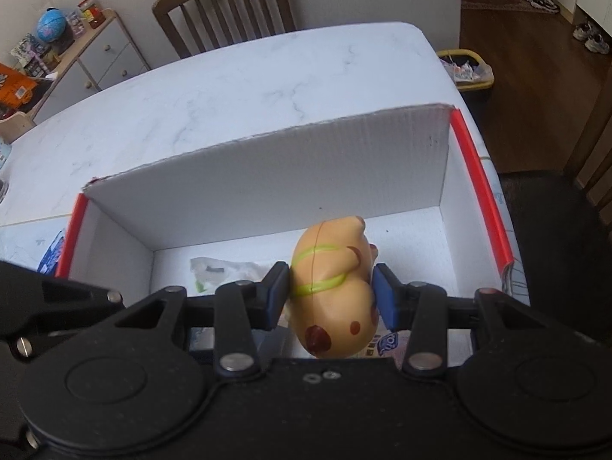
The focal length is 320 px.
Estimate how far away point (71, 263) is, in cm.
17.0
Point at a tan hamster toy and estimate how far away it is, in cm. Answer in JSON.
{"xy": [333, 313], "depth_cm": 12.2}
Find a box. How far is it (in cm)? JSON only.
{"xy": [407, 170], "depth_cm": 21.0}
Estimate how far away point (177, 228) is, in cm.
24.8
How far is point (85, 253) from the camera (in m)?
0.187
